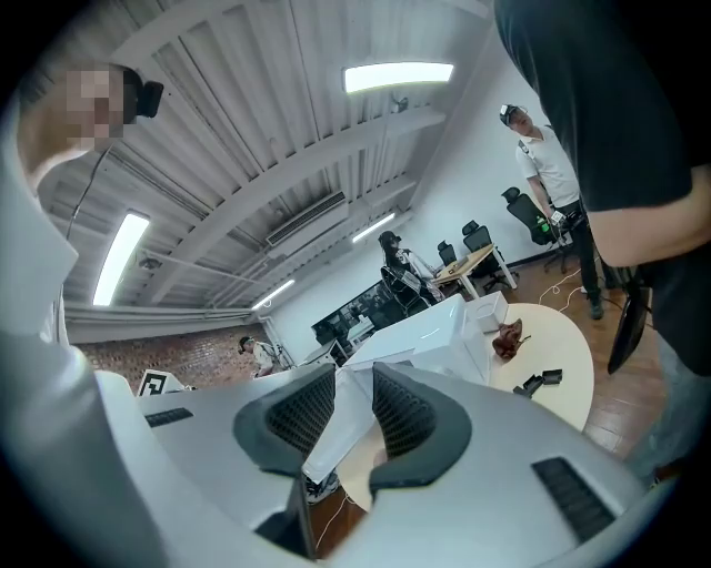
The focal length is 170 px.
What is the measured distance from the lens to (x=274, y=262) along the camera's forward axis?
3225 mm

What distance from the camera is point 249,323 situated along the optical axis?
13.635 feet

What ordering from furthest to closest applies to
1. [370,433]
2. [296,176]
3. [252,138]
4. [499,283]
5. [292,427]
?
[499,283]
[296,176]
[252,138]
[370,433]
[292,427]

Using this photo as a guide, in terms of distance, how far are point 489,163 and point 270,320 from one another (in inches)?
227.74

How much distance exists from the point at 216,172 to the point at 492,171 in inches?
139.48

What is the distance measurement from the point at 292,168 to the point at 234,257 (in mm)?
1876

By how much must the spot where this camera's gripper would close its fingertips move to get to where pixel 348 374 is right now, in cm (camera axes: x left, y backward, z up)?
(1.0, -49.7, -31.1)

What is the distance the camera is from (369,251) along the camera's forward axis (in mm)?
4575

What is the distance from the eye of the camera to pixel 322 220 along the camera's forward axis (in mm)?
2713

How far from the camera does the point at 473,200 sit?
7.922 ft

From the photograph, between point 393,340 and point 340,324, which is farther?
point 340,324

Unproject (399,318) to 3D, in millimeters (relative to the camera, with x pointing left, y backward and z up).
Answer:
(-662, -2302, -539)

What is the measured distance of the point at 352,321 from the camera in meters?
4.44

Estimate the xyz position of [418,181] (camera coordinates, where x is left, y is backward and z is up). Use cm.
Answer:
(-146.2, -328.2, 223.4)

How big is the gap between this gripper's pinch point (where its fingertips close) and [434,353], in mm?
313

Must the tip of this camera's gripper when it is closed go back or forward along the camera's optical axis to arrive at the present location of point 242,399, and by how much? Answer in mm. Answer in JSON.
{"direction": "back", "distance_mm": 51}

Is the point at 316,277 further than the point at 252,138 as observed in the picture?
Yes

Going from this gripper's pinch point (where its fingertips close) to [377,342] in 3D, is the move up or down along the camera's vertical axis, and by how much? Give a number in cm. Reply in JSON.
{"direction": "down", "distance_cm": 19.4}

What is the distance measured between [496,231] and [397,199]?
2.61 m

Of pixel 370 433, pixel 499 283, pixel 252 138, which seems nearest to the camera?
pixel 370 433

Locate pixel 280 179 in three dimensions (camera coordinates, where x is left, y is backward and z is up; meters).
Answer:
(0.815, -1.638, 1.155)

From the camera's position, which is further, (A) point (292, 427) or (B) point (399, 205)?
(B) point (399, 205)

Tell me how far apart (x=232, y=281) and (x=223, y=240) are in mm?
984

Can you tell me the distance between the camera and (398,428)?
69 mm

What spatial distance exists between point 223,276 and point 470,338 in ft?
11.60

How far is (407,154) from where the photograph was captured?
9.151 feet

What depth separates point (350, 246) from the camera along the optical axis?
4447 mm
